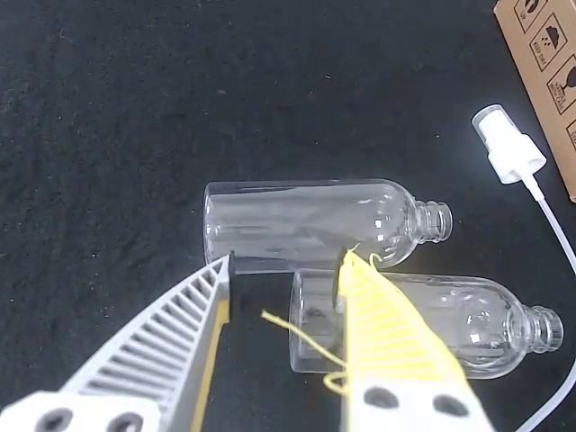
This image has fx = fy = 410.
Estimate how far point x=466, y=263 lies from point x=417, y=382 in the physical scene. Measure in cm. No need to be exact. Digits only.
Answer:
15
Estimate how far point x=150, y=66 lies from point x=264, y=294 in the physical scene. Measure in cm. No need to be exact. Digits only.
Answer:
17
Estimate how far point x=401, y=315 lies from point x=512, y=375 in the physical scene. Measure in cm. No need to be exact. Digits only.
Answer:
12
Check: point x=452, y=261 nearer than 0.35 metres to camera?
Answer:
Yes.
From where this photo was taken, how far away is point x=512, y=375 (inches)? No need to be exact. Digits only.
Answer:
7
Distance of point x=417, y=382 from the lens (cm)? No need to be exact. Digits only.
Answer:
8
